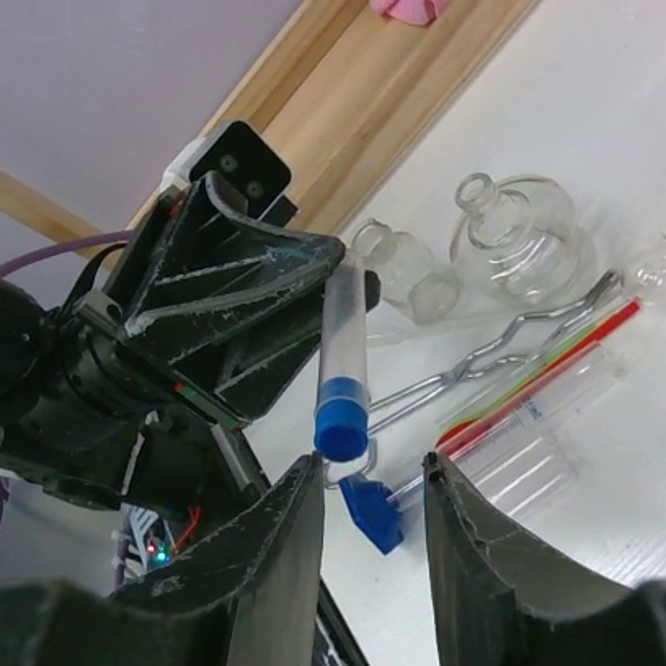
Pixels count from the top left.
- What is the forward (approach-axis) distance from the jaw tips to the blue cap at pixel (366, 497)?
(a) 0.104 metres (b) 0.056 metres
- a
